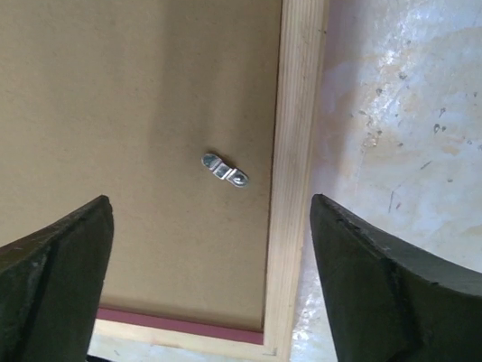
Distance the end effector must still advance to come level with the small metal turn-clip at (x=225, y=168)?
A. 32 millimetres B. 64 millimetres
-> A
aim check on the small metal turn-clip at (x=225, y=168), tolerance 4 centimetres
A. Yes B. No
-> A
